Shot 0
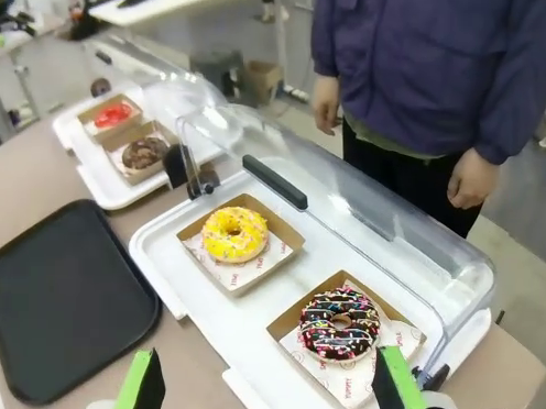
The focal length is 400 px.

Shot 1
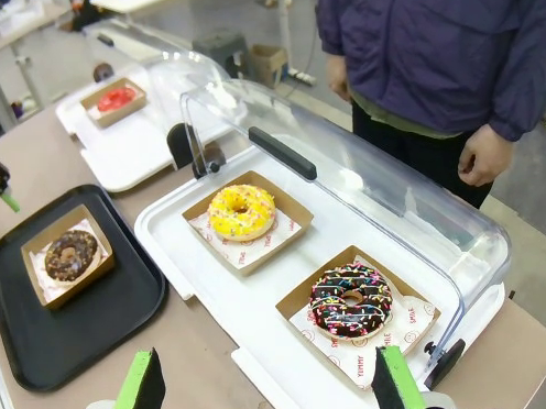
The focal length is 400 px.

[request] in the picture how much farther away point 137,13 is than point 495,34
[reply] 933 millimetres.
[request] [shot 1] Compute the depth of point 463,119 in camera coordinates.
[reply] 596 millimetres.
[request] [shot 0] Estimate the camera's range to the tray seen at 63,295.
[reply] 546 millimetres.
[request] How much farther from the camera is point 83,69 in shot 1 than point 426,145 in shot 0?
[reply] 2193 millimetres.
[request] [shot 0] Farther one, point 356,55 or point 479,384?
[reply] Point 356,55.
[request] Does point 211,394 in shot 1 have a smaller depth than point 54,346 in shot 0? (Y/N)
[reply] Y.
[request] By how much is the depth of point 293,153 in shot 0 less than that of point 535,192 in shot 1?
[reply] 1119 millimetres.
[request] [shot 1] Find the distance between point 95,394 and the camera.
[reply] 417 millimetres.
